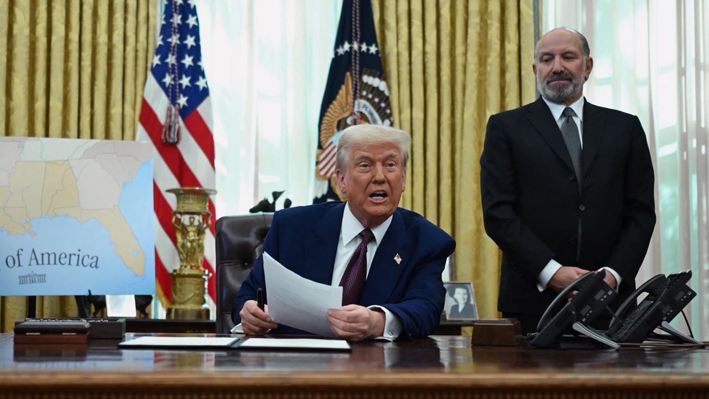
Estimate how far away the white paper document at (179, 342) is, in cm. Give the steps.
Edges: (120, 342), (237, 341)
Physical size parallel to the image plane ≈ 25.4 cm
Size in pixels = √((237 − 120)² + (342 − 341)²) = 117 px
Focal length ≈ 720 px
Depth = focal length × physical size ÷ size in pixels = 720 × 25.4 ÷ 117 = 156.3 cm
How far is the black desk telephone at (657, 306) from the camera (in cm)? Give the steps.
Edges: (610, 338), (694, 338)
Physical size parallel to the image plane ≈ 21.2 cm
Size in pixels = 694 − 610 = 84 px
Depth = focal length × physical size ÷ size in pixels = 720 × 21.2 ÷ 84 = 181.7 cm
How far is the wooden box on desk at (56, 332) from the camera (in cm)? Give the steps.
Edges: (13, 332), (89, 332)
Physical size parallel to the image plane ≈ 17.8 cm
Size in pixels = 89 − 13 = 76 px
Depth = focal length × physical size ÷ size in pixels = 720 × 17.8 ÷ 76 = 168.6 cm
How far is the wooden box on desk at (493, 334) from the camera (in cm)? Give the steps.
Edges: (471, 332), (521, 332)
Physical size parallel to the image plane ≈ 12.2 cm
Size in pixels = 521 − 471 = 50 px
Depth = focal length × physical size ÷ size in pixels = 720 × 12.2 ÷ 50 = 175.7 cm
